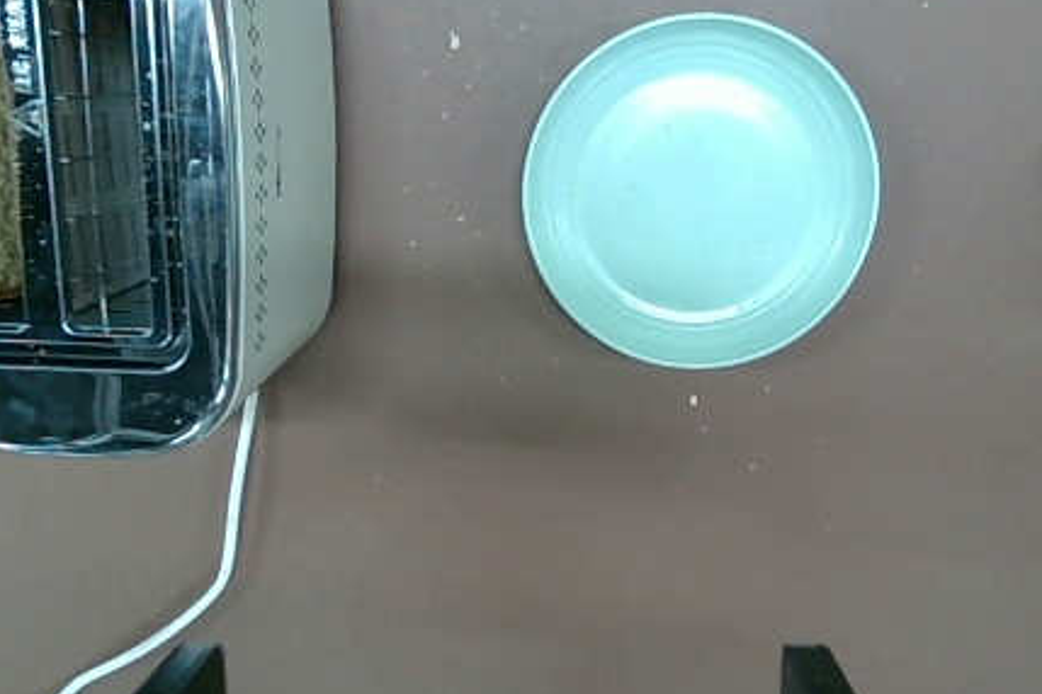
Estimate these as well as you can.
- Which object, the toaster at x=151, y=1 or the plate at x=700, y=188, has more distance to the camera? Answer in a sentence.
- It would be the plate.
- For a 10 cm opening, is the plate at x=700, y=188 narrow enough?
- no
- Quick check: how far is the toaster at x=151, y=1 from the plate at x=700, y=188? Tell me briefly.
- Around 30.5 cm, point to point.
